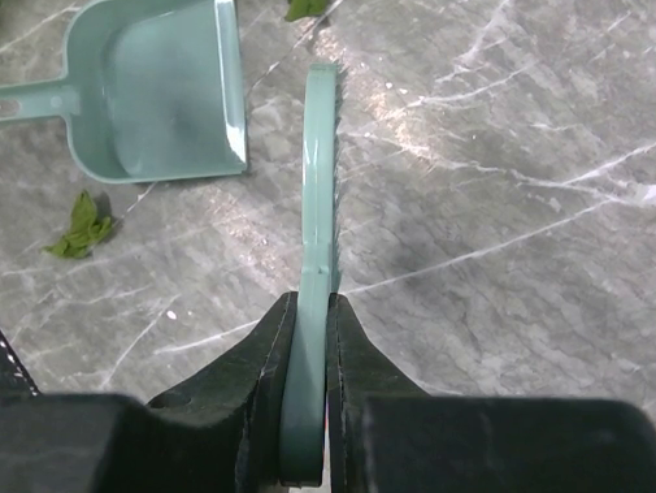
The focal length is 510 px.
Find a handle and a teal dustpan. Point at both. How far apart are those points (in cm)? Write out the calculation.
Handle: at (43, 99), depth ≈ 38.1 cm
Teal dustpan: at (147, 95), depth ≈ 38.9 cm
Gap in the image plane ≈ 7.6 cm
Depth gap = 38.9 - 38.1 = 0.8 cm
Total distance = √(gap in the image plane² + depth gap²) = √(7.6² + 0.8²) = 7.6 cm
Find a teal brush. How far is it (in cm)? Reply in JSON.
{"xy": [305, 333], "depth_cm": 11.8}
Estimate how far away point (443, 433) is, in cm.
3.1
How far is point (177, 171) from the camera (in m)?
0.38
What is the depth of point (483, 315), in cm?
32.8
